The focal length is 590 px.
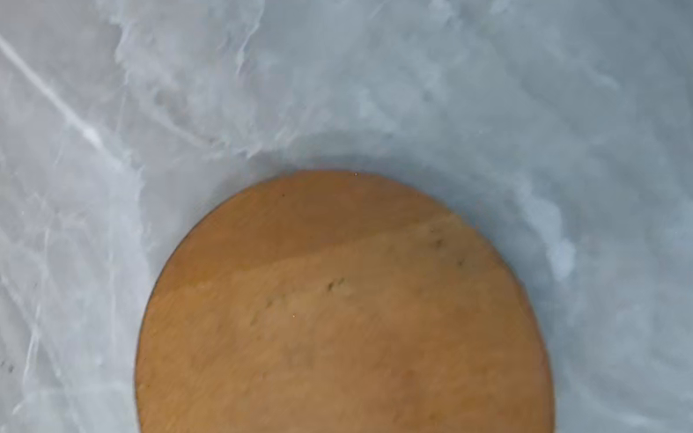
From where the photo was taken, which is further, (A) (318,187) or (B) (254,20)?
(B) (254,20)

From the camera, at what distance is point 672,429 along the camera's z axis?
0.489 ft

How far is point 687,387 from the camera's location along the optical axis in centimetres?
15.0

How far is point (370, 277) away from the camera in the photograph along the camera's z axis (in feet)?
0.51

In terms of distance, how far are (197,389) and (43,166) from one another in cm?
9.4

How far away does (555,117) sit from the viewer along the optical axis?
16.2 centimetres

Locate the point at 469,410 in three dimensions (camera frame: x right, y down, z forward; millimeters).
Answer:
(28, 44, 148)

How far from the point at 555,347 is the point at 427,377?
0.105ft

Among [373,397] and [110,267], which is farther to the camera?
[110,267]

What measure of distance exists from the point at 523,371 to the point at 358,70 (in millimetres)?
86

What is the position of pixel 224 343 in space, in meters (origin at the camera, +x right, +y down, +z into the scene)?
(-0.035, 0.034, 0.163)

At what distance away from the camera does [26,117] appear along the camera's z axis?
196mm

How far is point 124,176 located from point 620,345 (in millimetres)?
145

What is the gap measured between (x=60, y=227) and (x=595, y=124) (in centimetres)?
16.1

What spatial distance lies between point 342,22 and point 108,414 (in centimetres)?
13.4

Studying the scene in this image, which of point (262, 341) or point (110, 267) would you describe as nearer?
point (262, 341)

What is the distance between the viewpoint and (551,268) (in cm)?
15.9

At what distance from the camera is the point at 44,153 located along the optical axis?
0.19 m

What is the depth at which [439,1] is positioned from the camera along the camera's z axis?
171mm

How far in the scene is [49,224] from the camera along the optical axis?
7.48 inches

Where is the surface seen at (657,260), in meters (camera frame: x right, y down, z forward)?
(0.069, 0.010, 0.154)
